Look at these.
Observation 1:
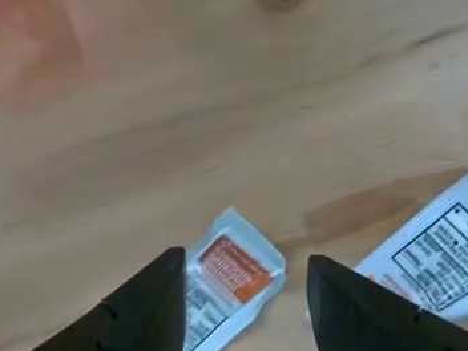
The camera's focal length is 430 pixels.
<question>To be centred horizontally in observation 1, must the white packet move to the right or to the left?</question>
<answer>Left.</answer>
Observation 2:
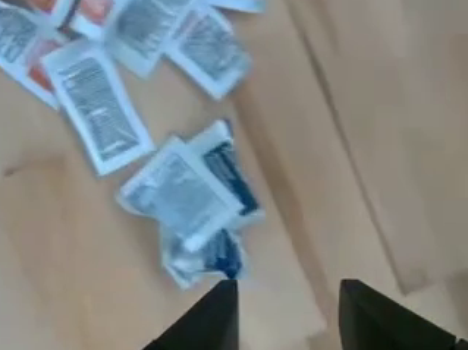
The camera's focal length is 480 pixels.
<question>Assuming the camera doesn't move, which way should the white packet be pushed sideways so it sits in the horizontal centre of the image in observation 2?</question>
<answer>Right.</answer>
